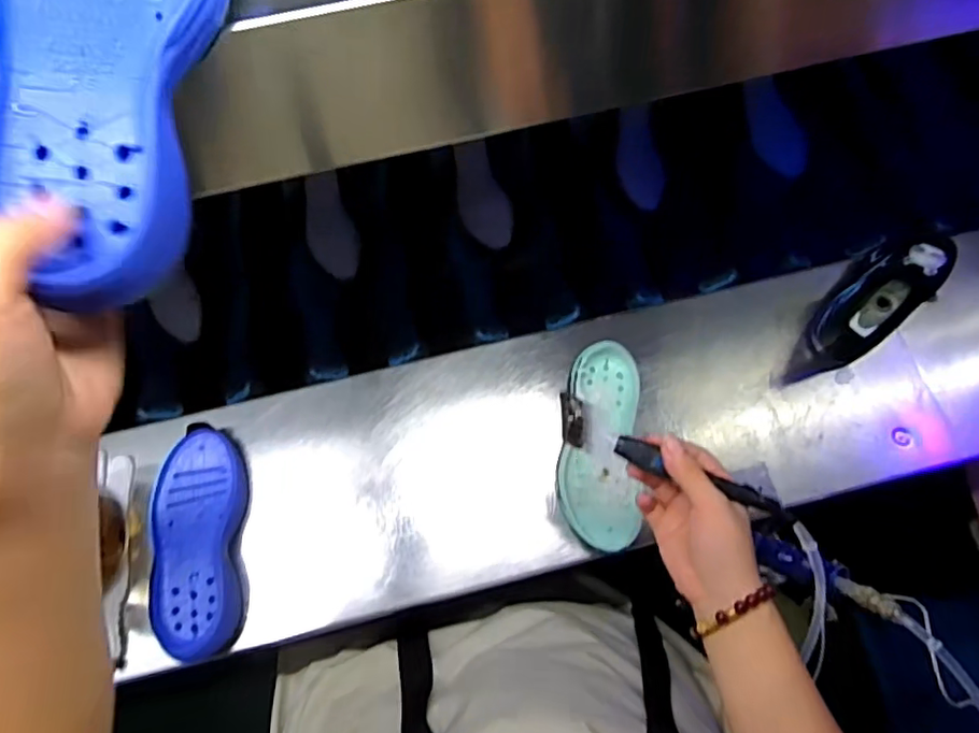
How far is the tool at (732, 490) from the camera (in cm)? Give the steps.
Edges: (616, 443), (794, 521)
Physical span parallel to the image plane ≈ 13.7 cm
Apparent span = √((794 − 616)² + (521 − 443)²) = 194 px
Focal length ≈ 610 px
Distance from the camera = focal length × physical span / apparent span = 610 × 13.7 / 194 = 43.1 cm
